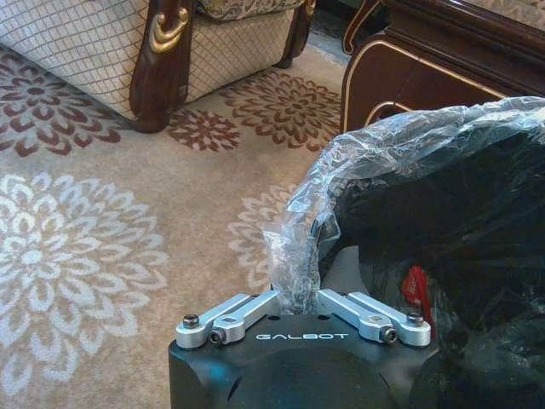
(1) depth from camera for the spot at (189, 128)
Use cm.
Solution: 99.1
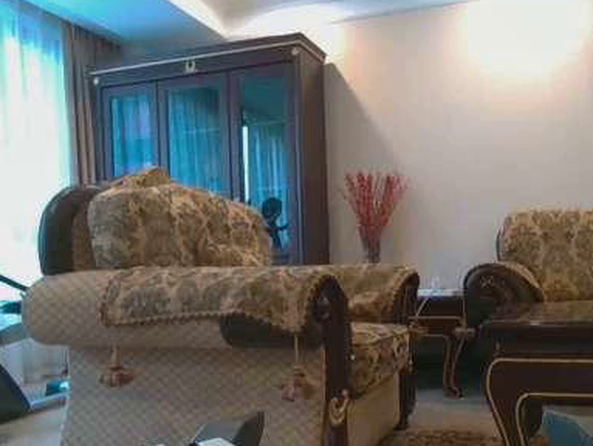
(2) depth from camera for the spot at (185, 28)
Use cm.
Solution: 432.8
